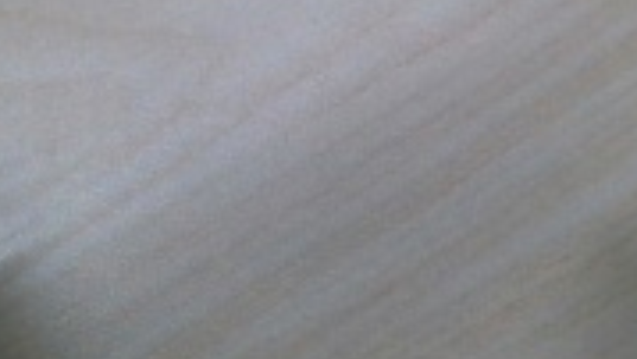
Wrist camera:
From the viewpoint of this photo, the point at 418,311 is 0.099 metres away.
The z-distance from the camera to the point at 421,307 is 0.099 metres.
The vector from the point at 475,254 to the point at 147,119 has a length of 0.048 metres.
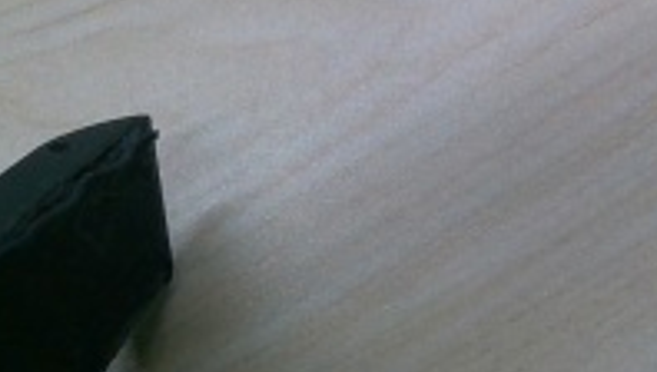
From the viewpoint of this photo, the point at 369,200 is 0.102 metres away.
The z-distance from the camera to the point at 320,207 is 0.103 metres.
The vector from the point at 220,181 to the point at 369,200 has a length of 0.022 metres.
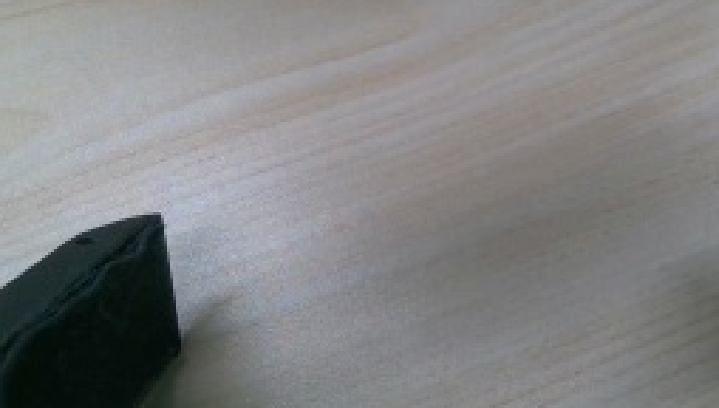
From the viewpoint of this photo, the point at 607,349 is 0.093 metres away.
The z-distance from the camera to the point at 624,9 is 0.124 metres.
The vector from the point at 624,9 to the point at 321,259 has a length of 0.081 metres.
